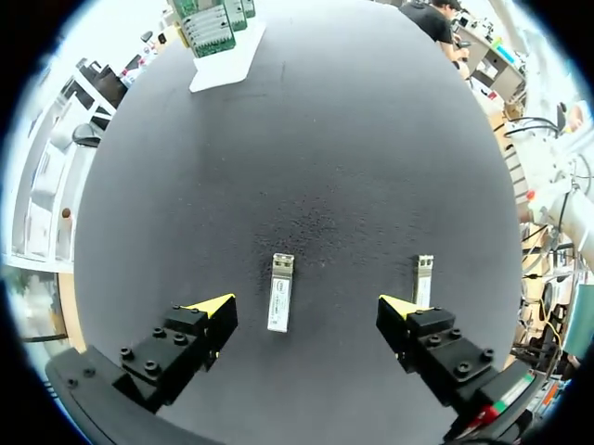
Who's farther from the camera here, the spot at x=186, y=175 or the optical module seen at x=280, y=293?
=> spot at x=186, y=175
What is the distance between the camera and the spot at x=446, y=253 in millimeters? Digits only.
=> 137
Could you figure out which of the spot at x=253, y=238 and the spot at x=427, y=324 is farther away?
=> spot at x=253, y=238
